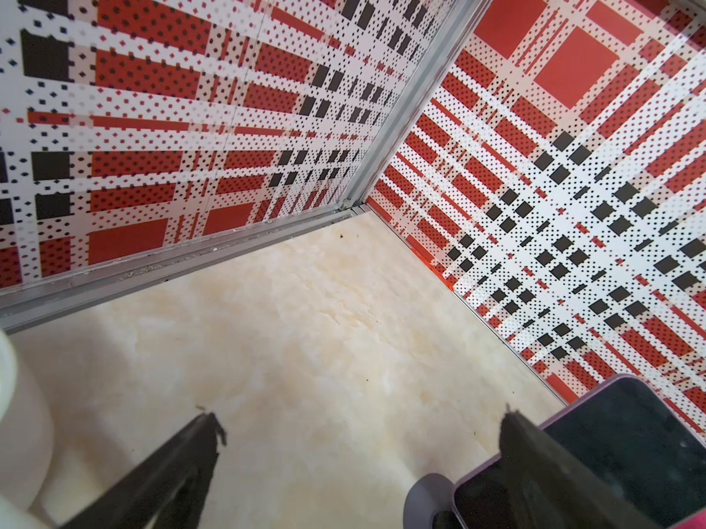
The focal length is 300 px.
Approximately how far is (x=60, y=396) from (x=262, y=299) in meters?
0.15

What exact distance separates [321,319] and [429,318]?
18.5 cm

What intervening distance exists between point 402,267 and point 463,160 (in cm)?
20.7

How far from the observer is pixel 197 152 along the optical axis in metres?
0.28

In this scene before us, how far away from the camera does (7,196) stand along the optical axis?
19.8 cm

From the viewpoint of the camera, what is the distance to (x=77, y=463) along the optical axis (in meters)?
0.17

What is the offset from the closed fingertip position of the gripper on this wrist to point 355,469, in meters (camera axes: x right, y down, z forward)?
(0.001, 0.108, 0.153)

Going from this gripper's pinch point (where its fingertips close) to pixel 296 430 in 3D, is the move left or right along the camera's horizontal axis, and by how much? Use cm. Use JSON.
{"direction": "left", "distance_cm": 4.7}

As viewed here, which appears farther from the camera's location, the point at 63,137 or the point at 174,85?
the point at 174,85

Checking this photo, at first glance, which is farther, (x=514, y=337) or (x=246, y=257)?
(x=514, y=337)

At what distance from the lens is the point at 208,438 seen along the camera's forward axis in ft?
0.31

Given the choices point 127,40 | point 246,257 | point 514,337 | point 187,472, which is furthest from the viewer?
point 514,337

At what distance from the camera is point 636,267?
44.0 cm

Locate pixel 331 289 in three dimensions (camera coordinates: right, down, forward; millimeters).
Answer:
(-26, 29, 371)

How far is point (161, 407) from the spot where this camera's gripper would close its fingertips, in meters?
0.18

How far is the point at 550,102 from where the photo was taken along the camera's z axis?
429 mm

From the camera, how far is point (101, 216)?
0.26 meters

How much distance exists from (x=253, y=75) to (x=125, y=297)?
0.21 metres

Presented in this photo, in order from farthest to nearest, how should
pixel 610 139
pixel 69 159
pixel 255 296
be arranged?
pixel 610 139
pixel 255 296
pixel 69 159

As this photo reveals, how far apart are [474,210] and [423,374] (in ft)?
1.00

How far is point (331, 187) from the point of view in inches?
21.77

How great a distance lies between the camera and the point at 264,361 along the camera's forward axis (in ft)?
0.87

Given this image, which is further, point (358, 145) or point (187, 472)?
point (358, 145)

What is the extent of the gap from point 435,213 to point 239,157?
371 millimetres

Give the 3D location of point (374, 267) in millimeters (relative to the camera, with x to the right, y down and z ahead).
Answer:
(34, 4, 453)

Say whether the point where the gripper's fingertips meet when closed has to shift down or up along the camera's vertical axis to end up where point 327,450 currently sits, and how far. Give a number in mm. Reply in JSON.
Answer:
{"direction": "down", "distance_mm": 92}

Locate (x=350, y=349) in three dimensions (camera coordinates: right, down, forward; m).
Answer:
(-0.002, 0.087, 0.327)
